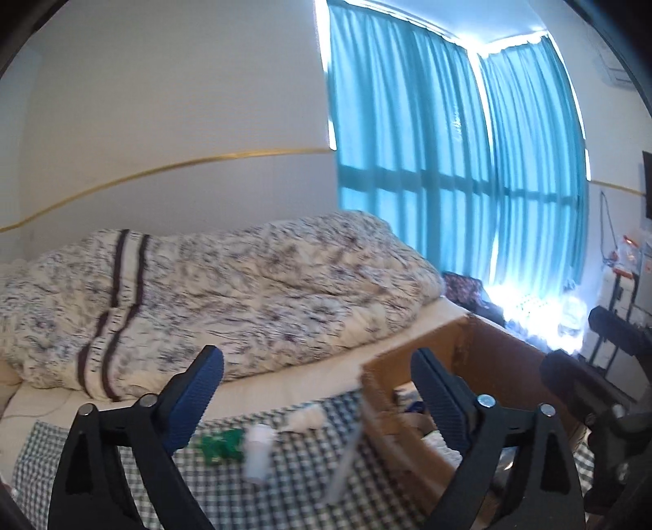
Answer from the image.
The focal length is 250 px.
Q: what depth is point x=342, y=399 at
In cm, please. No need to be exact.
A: ~42 cm.
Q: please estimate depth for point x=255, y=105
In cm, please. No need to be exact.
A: ~103 cm.
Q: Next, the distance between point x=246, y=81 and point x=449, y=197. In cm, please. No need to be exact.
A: ~158 cm.
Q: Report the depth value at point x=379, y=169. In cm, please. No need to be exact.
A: ~140 cm.
